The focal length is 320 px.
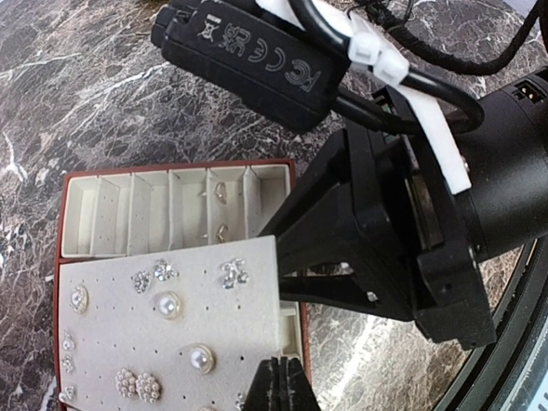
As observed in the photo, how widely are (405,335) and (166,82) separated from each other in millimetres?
261

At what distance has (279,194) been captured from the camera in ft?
0.69

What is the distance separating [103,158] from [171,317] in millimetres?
153

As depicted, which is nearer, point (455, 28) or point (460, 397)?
point (460, 397)

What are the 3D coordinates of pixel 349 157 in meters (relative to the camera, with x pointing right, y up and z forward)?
(0.028, 0.018, 0.116)

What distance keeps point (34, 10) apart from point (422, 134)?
18.16 inches

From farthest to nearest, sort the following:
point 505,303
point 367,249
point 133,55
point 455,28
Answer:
point 455,28, point 133,55, point 505,303, point 367,249

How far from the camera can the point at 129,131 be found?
223mm

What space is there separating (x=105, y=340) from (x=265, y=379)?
3.95 inches

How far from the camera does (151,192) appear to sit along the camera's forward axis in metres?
0.20

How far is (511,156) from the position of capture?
0.254 feet

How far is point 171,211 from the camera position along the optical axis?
0.614 feet

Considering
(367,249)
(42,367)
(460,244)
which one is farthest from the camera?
(42,367)

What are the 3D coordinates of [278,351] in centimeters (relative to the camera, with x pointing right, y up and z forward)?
(0.2, -4.8, 9.7)

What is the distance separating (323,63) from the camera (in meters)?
0.07

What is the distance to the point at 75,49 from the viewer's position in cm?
25.1

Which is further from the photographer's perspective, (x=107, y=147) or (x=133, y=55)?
(x=133, y=55)

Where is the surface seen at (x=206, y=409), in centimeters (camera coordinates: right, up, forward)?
(-2.5, -7.7, 10.1)

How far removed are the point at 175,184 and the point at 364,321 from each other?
14.7 centimetres

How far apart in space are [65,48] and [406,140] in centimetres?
33.1

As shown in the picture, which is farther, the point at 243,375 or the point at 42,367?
the point at 42,367

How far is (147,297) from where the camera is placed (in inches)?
5.01

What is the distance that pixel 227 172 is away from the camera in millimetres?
196
